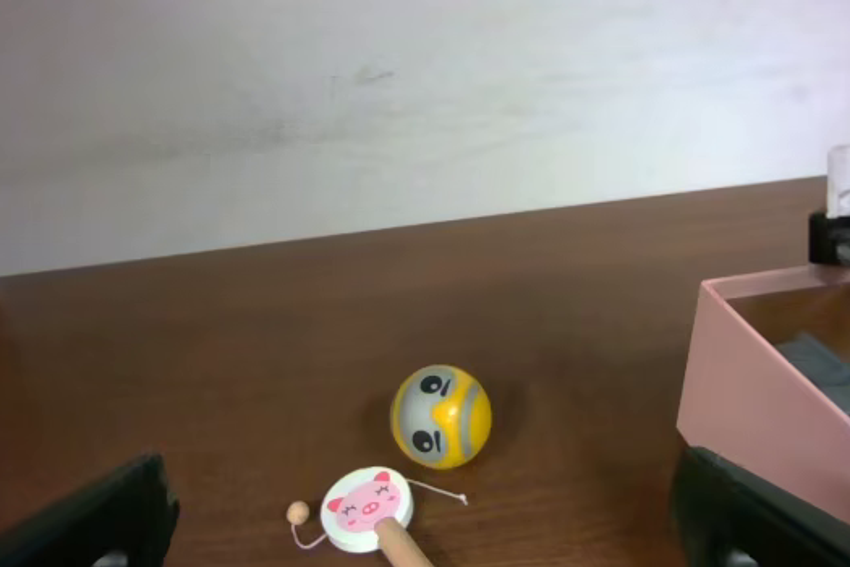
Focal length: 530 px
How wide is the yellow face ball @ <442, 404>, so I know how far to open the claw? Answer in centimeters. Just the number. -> 5.5
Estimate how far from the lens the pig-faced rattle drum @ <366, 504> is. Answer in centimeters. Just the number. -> 28.3
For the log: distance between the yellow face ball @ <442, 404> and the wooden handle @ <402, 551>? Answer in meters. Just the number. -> 0.074
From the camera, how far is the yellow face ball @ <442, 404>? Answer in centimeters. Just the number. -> 28.1
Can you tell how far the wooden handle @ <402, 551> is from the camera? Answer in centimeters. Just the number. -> 25.5
